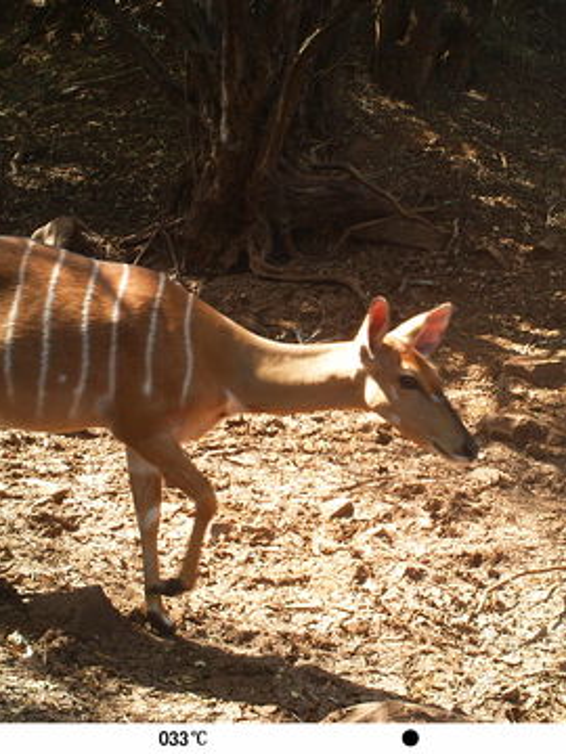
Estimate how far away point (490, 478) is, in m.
5.141
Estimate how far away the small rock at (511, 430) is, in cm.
548.4
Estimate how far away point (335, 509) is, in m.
4.824
